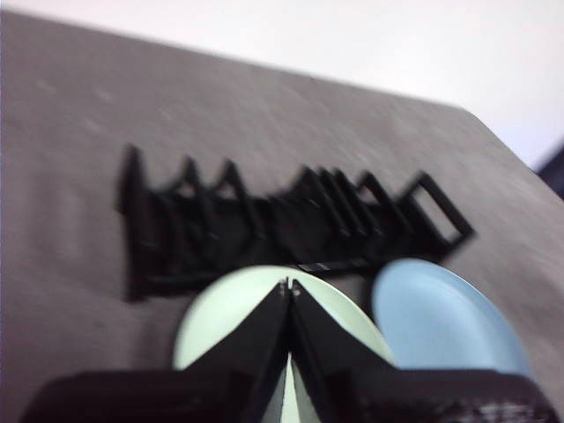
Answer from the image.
distance from fingertips to the blue plate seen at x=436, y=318 ... 395 millimetres.
the rack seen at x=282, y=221 L-R distance from jaws ... Left 7 millimetres.
TCP to the rack along tool axis ... 318 millimetres.
